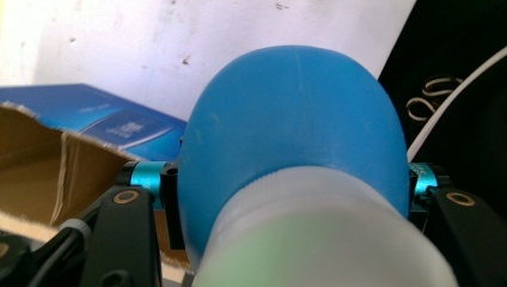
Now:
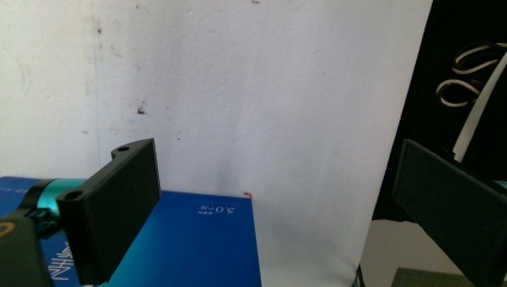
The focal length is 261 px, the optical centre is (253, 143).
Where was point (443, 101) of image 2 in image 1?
[409, 113]
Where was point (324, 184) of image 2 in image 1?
hidden
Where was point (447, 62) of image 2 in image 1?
[420, 84]
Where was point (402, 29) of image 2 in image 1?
[375, 48]
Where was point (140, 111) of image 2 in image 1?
[185, 62]
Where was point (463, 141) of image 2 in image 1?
[415, 148]
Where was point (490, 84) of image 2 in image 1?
[442, 108]
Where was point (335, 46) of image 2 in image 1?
[326, 48]
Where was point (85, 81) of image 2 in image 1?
[154, 33]
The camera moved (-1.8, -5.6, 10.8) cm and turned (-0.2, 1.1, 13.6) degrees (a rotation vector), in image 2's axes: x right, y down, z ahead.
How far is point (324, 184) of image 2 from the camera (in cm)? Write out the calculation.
Match in image 1: hidden, so can't triangulate
Estimated depth ≈ 27.9 cm
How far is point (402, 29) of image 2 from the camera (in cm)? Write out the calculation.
Match in image 1: (375, 48)
Lens distortion: small
Corrected for the turn = (375, 48) rotated by (0.2, -1.1, -13.6) degrees = (344, 22)
Disparity in x = 344 - 402 = -58 px
Pixels from centre = 344 - 253 = 91 px
Depth = (focal length · move right - pixels from centre · move ahead) / disparity = (261 · (-1.8) - 91 · 10.8) / (-58) = (-469.8 - 982.8) / (-58) = -1452.6 / (-58) = 25.0 cm
